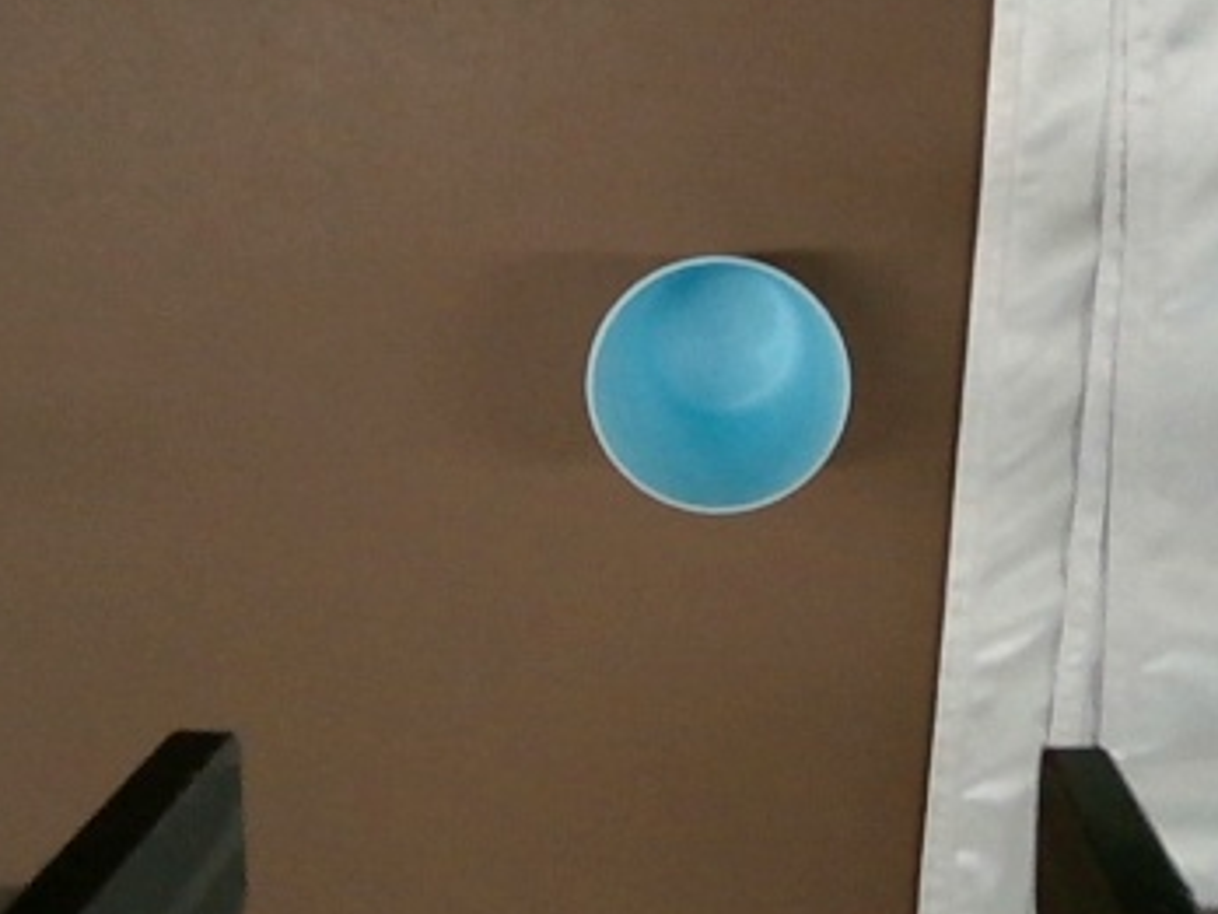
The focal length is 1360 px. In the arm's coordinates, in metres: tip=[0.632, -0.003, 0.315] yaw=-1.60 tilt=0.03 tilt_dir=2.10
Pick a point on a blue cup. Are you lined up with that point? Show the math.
Blue cup: pixel (722, 365)
Going straight down, the gripper lands at: (725, 377)
Gap right in the image ≈ 0.000 m
Gap up in the image ≈ 0.004 m
Image right, in the arm's axes = (cos(yaw), sin(yaw)) = (cos(-1.60), sin(-1.60)) = (-0.029, -1.000)
Image up, in the arm's axes = (-sin(yaw), cos(yaw)) = (1.000, -0.029)
Move = gap right * image right + gap up * image up = 0.000 * (-0.029, -1.000) + 0.004 * (1.000, -0.029) = (0.004, 0.000) m
Goal = tip + move = (0.632, -0.003) + (0.004, 0.000) = (0.636, -0.003) m
Length of the move = sqrt(0.004^2 + 0.000^2) = 0.004 m
Lined up (within 0.02 m)? 0.004 < 0.02, so yes
